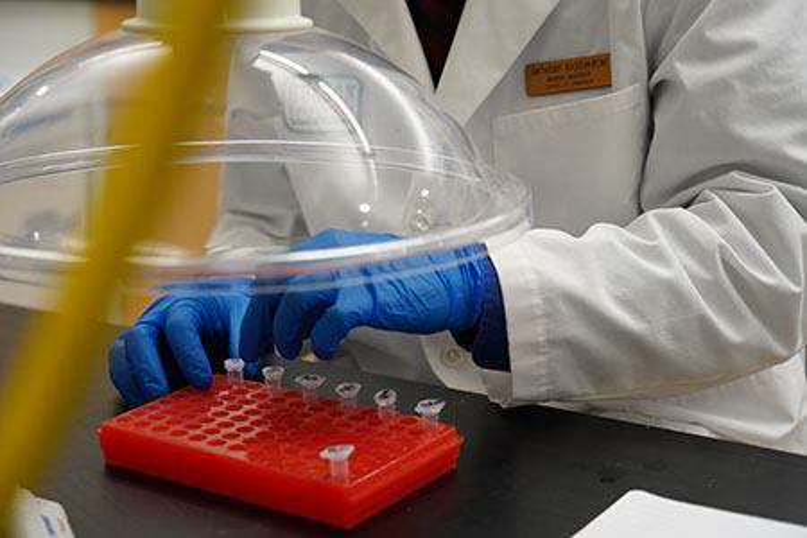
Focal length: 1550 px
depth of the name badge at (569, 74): 1217 millimetres
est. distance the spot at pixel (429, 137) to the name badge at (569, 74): 420 millimetres
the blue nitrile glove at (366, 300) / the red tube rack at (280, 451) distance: 124 millimetres
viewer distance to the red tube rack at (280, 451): 918 millimetres
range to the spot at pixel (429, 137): 822 millimetres
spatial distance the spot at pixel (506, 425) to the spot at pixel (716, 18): 343 millimetres
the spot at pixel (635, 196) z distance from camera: 1207 millimetres
